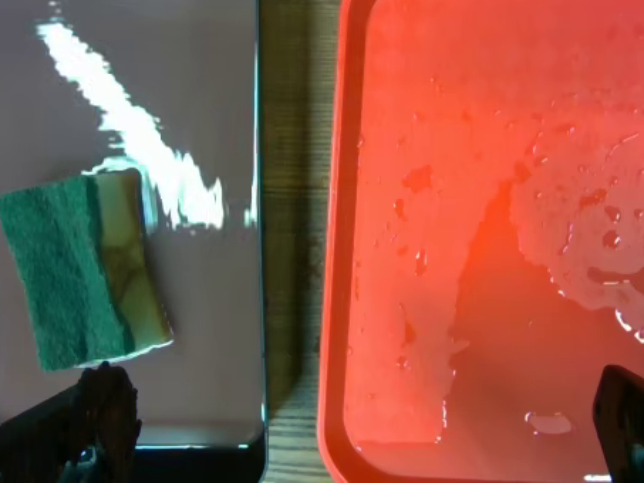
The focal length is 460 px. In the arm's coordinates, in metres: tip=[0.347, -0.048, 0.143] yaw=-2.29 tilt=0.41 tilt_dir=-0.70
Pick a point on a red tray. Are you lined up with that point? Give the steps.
Red tray: at (575, 171)
Going straight down, the gripper lands at: (366, 280)
Offset right in the picture ≈ 0.109 m
Offset up in the picture ≈ 0.059 m
Picture right, in the arm's axes = (cos(yaw), sin(yaw)) = (cos(-2.29), sin(-2.29)) = (-0.659, -0.752)
Picture up, in the arm's axes = (-sin(yaw), cos(yaw)) = (0.752, -0.659)
Move = offset right × picture right + offset up × picture up = 0.109 × (-0.659, -0.752) + 0.059 × (0.752, -0.659) = (-0.027, -0.121) m
Goal = tip + move = (0.347, -0.048) + (-0.027, -0.121) = (0.320, -0.169) m
Length of the move = √((-0.027)² + (-0.121)²) = 0.124 m
Lined up (within 0.02 m)? 0.124 ≥ 0.02, so no
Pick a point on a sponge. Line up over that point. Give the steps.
Sponge: at (70, 219)
Going straight down, the gripper lands at: (366, 280)
Offset right in the picture ≈ -0.140 m
Offset up in the picture ≈ 0.031 m
Picture right, in the arm's axes = (cos(yaw), sin(yaw)) = (cos(-2.29), sin(-2.29)) = (-0.659, -0.752)
Picture up, in the arm's axes = (-sin(yaw), cos(yaw)) = (0.752, -0.659)
Move = offset right × picture right + offset up × picture up = -0.140 × (-0.659, -0.752) + 0.031 × (0.752, -0.659) = (0.116, 0.085) m
Goal = tip + move = (0.347, -0.048) + (0.116, 0.085) = (0.463, 0.037) m
Length of the move = √(0.116² + 0.085²) = 0.144 m
Lined up already (within 0.02 m)? 0.144 ≥ 0.02, so no
